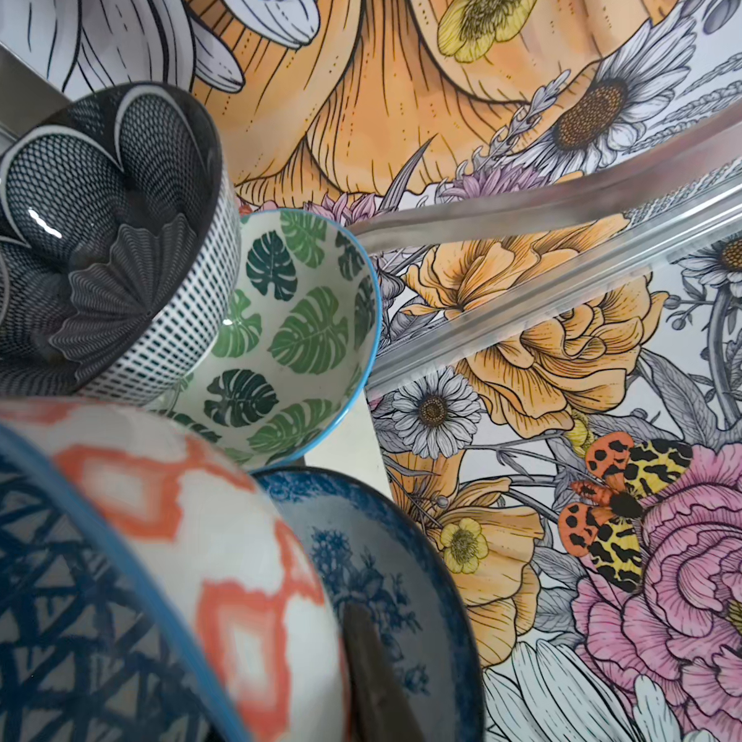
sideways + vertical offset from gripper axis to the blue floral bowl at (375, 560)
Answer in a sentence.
You'd move 2.6 cm to the right and 4.0 cm down.

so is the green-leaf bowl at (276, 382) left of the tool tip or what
Yep.

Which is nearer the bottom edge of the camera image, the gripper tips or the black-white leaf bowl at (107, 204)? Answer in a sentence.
The gripper tips are nearer the bottom of the camera image than the black-white leaf bowl at (107, 204).

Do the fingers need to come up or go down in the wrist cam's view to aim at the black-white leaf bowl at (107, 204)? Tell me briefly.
Up, in its own frame.

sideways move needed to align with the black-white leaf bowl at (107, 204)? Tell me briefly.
Best guess: 7.9 cm to the left.

